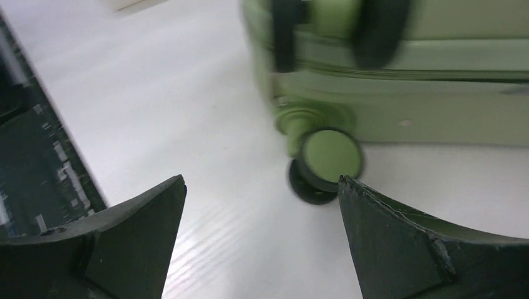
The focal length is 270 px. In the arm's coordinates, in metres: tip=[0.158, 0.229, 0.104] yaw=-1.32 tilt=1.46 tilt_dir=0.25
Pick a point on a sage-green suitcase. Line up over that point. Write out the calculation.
Sage-green suitcase: pixel (351, 46)
Going straight down, the gripper lands at: (264, 231)
Offset right in the image ≈ 0.039 m
Offset up in the image ≈ 0.026 m
Image right, in the arm's axes = (cos(yaw), sin(yaw)) = (cos(-1.32), sin(-1.32)) = (0.248, -0.969)
Image up, in the arm's axes = (-sin(yaw), cos(yaw)) = (0.969, 0.248)
Move = offset right × image right + offset up × image up = 0.039 × (0.248, -0.969) + 0.026 × (0.969, 0.248) = (0.035, -0.031) m
Goal = tip + move = (0.158, 0.229) + (0.035, -0.031) = (0.193, 0.198) m
Distance to move = √(0.035² + (-0.031)²) = 0.047 m
Lined up before moving (within 0.02 m)? 0.047 ≥ 0.02, so no
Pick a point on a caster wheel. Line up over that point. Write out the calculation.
Caster wheel: pixel (329, 158)
Going straight down, the gripper lands at: (264, 231)
Offset right in the image ≈ 0.052 m
Offset up in the image ≈ 0.042 m
Image right, in the arm's axes = (cos(yaw), sin(yaw)) = (cos(-1.32), sin(-1.32)) = (0.248, -0.969)
Image up, in the arm's axes = (-sin(yaw), cos(yaw)) = (0.969, 0.248)
Move = offset right × image right + offset up × image up = 0.052 × (0.248, -0.969) + 0.042 × (0.969, 0.248) = (0.054, -0.040) m
Goal = tip + move = (0.158, 0.229) + (0.054, -0.040) = (0.212, 0.189) m
Distance to move = √(0.054² + (-0.040)²) = 0.067 m
Lined up before moving (within 0.02 m)? 0.067 ≥ 0.02, so no
